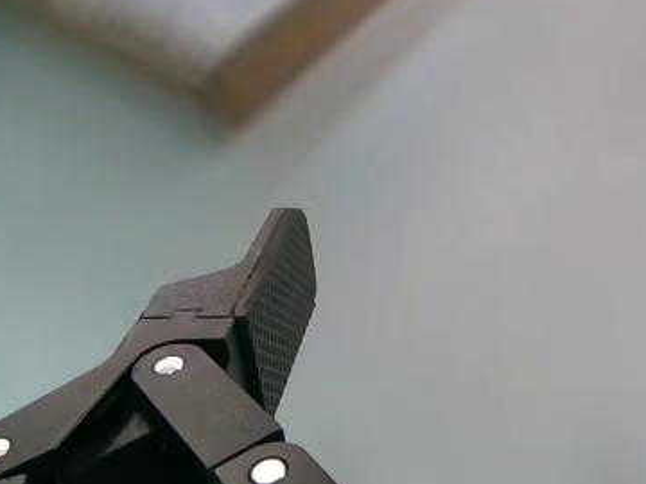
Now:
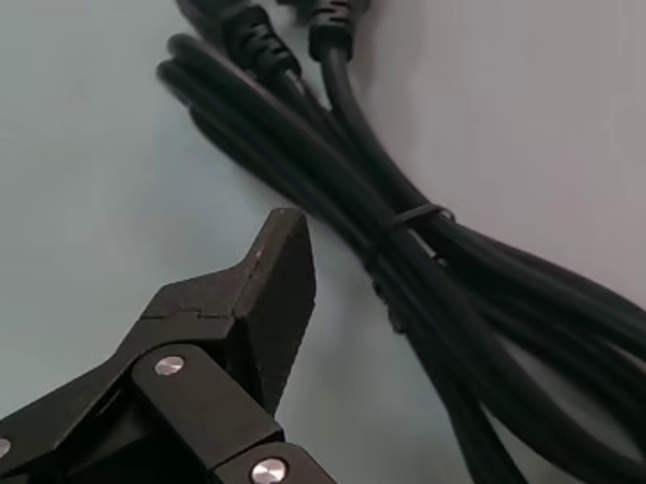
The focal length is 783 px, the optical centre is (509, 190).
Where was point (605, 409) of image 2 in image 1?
out of view
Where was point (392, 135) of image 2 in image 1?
out of view
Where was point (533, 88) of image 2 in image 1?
out of view
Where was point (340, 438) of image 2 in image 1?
out of view
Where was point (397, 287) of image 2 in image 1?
moved
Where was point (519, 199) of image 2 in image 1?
out of view
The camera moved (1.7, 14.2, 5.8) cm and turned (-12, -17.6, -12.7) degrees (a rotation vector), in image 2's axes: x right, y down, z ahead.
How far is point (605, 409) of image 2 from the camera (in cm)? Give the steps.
Match in image 1: out of view, so can't triangulate
Depth by eye ≈ 19.6 cm
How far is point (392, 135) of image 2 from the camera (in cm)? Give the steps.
Match in image 1: out of view, so can't triangulate
Depth by eye ≈ 23.4 cm
